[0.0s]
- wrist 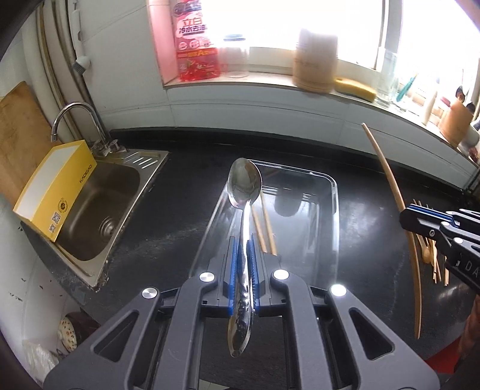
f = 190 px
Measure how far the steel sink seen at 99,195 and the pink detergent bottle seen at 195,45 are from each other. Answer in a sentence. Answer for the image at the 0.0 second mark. Between the steel sink seen at 99,195 and the pink detergent bottle seen at 195,45, the distance is 45.0cm.
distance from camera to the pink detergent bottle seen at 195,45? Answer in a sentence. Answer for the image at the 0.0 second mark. Along the camera's viewing axis, the pink detergent bottle seen at 195,45 is 30.2cm out.
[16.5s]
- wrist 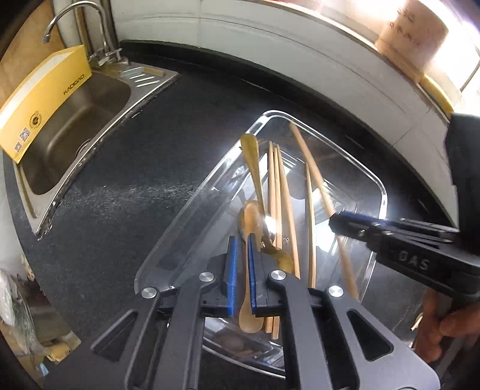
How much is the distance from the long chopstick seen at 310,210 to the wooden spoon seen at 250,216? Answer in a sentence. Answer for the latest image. A straight line from the long chopstick seen at 310,210 to the wooden spoon seen at 250,216 would be 8.0cm long.
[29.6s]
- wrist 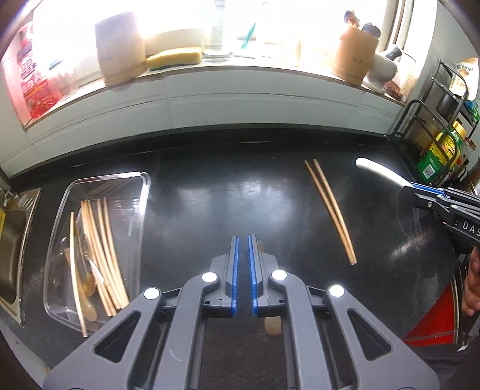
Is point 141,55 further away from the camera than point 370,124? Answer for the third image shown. no
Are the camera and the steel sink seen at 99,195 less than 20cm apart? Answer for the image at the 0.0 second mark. no
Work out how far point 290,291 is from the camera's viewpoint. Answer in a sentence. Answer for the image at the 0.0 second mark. Point 290,291 sits 6.6cm from the camera.
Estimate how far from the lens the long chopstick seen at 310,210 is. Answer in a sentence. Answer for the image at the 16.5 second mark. The estimated depth of the long chopstick seen at 310,210 from the camera is 21.7cm.
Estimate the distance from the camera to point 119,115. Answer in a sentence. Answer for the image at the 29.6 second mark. Point 119,115 appears at a camera distance of 29.7cm.
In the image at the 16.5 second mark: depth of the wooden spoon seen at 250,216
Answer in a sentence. Along the camera's viewing axis, the wooden spoon seen at 250,216 is 19.2cm out.
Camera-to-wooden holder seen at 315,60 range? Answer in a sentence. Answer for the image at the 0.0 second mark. Relative to the camera, the wooden holder seen at 315,60 sits at a depth of 26.3cm.
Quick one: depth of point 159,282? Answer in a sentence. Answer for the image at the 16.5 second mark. The distance between the lens and point 159,282 is 14.9cm.
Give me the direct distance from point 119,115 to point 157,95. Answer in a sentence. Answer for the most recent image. The real-world distance between point 119,115 and point 157,95 is approximately 9.6cm.
